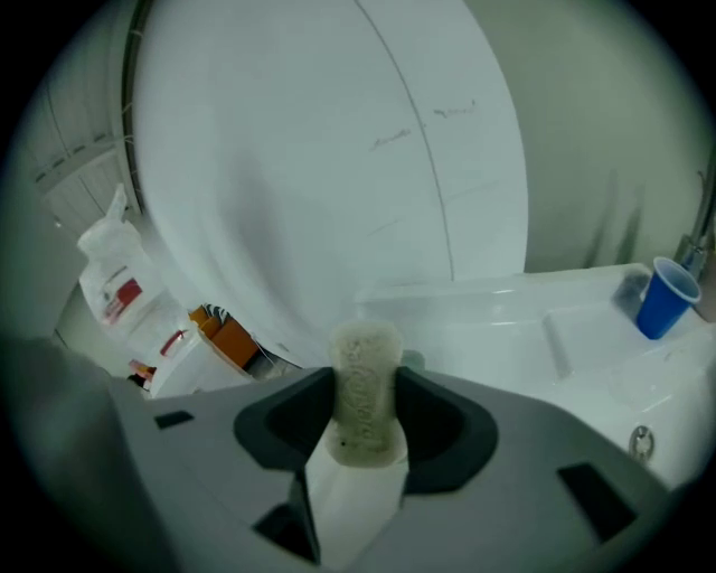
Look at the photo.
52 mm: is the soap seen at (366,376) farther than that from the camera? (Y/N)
Y

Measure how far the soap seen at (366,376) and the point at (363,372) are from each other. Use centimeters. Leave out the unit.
0.4

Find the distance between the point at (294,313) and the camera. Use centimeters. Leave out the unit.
54.3

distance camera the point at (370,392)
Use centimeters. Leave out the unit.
10.2

